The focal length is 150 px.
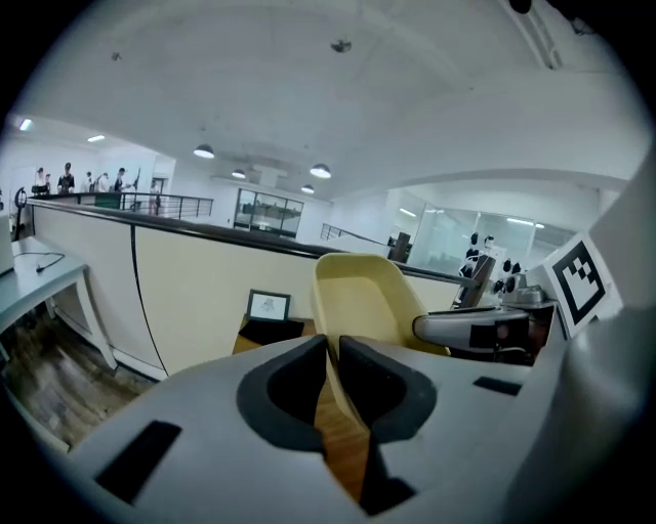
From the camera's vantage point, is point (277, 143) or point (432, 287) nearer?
point (432, 287)

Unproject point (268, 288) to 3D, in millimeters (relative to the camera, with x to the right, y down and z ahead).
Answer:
(-230, 104, 544)

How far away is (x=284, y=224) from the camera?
5704 mm

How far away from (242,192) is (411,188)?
555.2cm

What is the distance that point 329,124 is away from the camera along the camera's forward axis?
2.668m

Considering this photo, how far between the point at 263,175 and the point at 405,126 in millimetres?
4617

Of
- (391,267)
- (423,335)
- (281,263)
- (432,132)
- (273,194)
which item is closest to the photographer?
(423,335)

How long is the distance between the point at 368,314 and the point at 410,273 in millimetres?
665

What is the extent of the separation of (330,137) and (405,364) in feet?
13.887

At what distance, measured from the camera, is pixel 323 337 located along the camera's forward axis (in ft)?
0.342

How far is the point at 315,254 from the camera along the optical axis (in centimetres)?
57.5

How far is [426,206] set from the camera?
3546 mm

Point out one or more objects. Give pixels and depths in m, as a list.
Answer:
- container (364,298): 0.177 m

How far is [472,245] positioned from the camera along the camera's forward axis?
8.707 feet

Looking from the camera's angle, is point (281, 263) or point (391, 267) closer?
point (391, 267)

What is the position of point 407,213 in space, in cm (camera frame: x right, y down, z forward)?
(197.8, -120.5, 365.8)

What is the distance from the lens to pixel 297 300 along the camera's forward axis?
1.932ft

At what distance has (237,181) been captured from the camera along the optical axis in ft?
15.920
